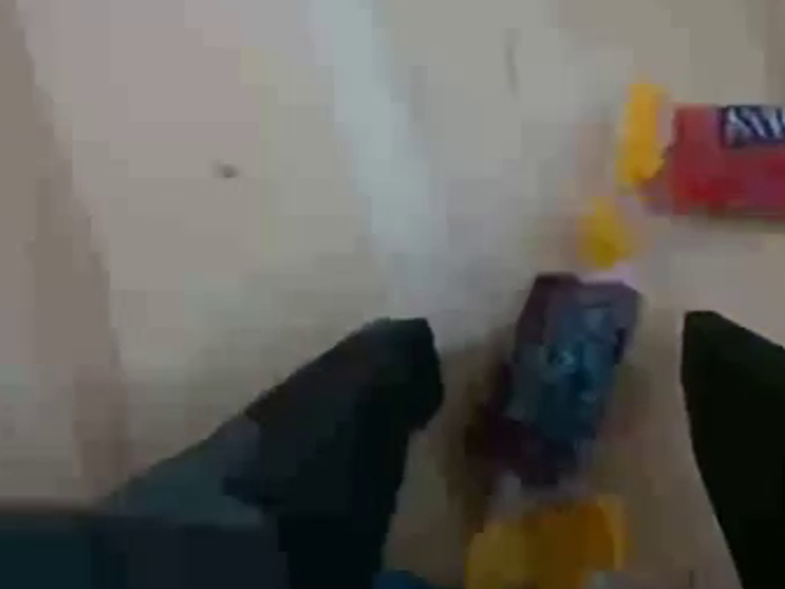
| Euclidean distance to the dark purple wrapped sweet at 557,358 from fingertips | 0.006 meters |
